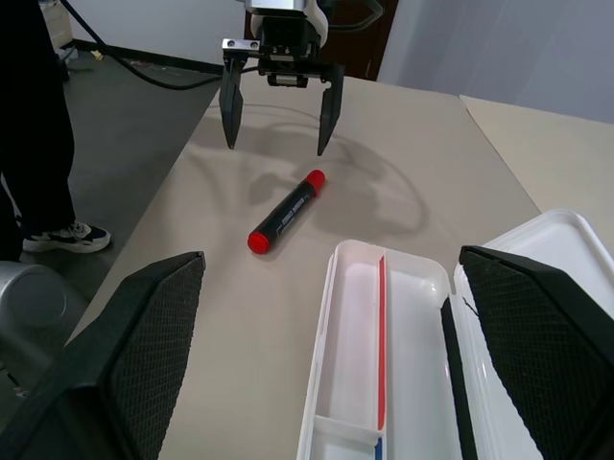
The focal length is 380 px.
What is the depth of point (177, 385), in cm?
8.1
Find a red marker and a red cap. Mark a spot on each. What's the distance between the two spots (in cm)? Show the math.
Red marker: pixel (278, 220), depth ≈ 29.4 cm
Red cap: pixel (259, 243), depth ≈ 27.7 cm
Offset across the image ≈ 2.1 cm
Depth offset = 29.4 - 27.7 = 1.7 cm
Distance = √(offset across the image² + depth offset²) = √(2.1² + 1.7²) = 2.7 cm
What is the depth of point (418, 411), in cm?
21.5
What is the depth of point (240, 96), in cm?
32.1
